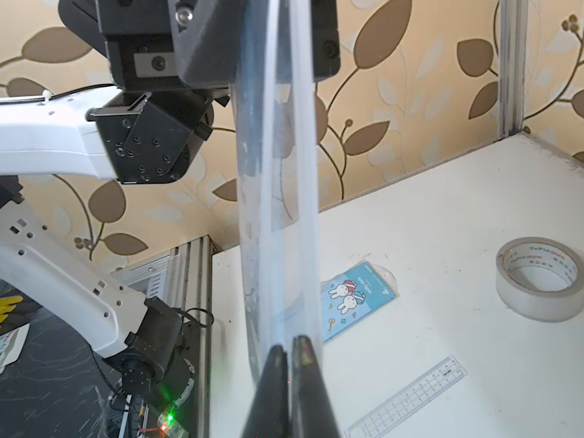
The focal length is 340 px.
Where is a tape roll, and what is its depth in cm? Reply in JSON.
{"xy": [531, 254], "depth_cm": 47.7}
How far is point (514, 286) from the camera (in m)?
0.433
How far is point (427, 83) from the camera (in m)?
0.728
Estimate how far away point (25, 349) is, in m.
0.685
